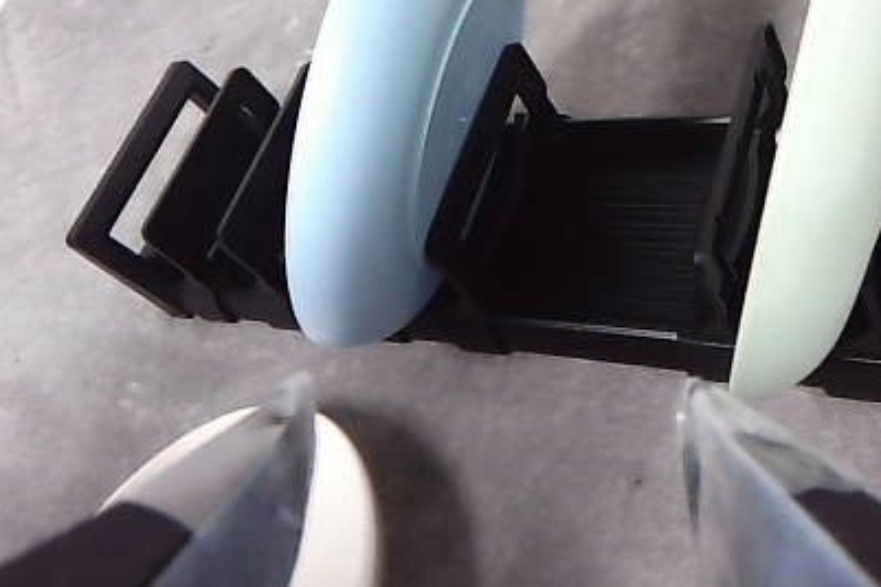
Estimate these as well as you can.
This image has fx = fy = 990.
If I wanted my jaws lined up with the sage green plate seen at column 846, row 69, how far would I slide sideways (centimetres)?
My estimate is 7.5 cm right.
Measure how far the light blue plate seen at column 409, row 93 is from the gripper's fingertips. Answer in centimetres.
That's about 19.2 cm.
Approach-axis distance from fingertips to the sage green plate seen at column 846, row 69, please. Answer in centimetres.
About 9.6 cm along the axis.
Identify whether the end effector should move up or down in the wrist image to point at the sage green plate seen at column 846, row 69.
Direction: up.
